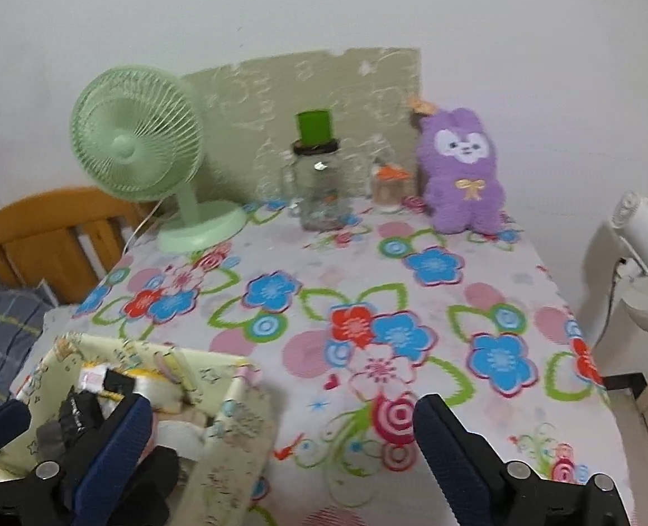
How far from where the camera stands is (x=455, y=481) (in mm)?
75

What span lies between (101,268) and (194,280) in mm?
544

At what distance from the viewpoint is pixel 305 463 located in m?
0.243

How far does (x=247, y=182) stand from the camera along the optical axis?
675 mm

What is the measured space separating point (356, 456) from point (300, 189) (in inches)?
15.47

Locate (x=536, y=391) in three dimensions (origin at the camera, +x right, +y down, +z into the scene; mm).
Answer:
(213, 116, 273)

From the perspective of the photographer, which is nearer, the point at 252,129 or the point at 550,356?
the point at 550,356

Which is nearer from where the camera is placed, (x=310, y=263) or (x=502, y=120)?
(x=310, y=263)

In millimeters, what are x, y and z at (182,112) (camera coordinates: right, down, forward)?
(-180, -207, 402)

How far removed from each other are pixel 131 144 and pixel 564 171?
78.0 centimetres

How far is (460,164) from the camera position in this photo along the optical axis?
1.624ft

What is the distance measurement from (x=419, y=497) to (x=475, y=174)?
45.2 cm

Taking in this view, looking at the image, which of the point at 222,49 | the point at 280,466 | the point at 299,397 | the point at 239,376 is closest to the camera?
the point at 239,376

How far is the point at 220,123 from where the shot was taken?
0.608 m

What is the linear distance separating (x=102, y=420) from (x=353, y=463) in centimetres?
20.1

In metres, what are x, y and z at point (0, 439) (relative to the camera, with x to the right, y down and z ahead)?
(-0.156, 0.081, 0.093)

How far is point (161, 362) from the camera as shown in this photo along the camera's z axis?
0.762 feet

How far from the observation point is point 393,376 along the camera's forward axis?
1.021 feet

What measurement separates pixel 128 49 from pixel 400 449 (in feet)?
2.565

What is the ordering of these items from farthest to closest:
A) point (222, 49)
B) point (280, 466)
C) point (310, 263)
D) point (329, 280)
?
point (222, 49) → point (310, 263) → point (329, 280) → point (280, 466)

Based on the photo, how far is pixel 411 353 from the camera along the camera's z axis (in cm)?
33.3

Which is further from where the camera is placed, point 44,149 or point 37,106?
point 44,149

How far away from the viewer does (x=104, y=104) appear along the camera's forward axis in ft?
1.195
